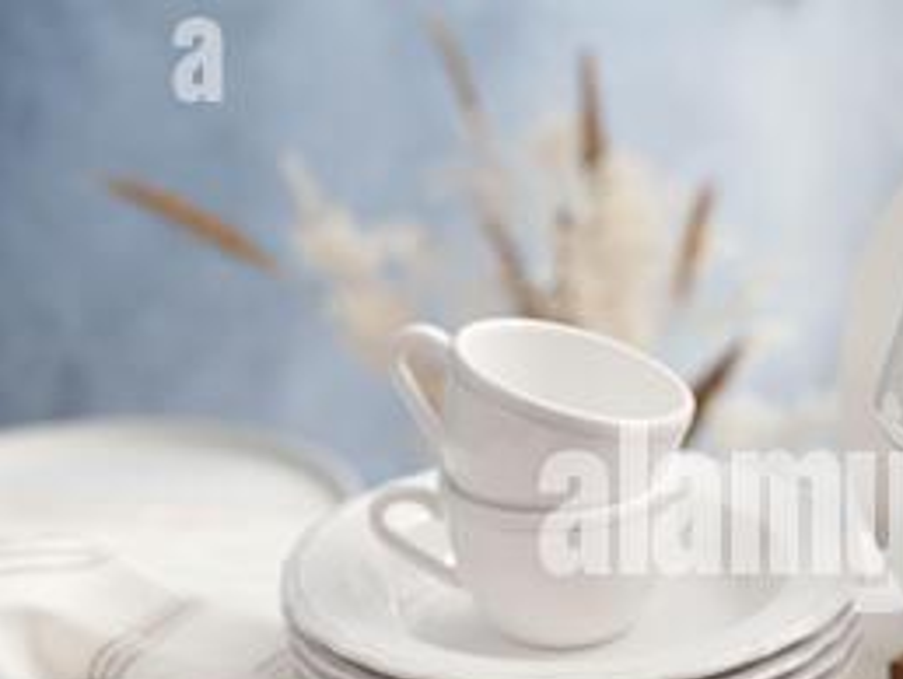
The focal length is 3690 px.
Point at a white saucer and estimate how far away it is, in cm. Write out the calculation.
Pixel: (491, 663)
Opposite edges: (288, 607), (848, 607)
Span in the image = 848 - 288 = 560 px
Physical span ≈ 21.3 cm
Depth = focal length * physical span / span in the image = 3690 * 21.3 / 560 = 140.4 cm
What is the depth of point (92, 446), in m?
1.806
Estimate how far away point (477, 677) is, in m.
1.332
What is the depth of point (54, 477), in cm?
176.2
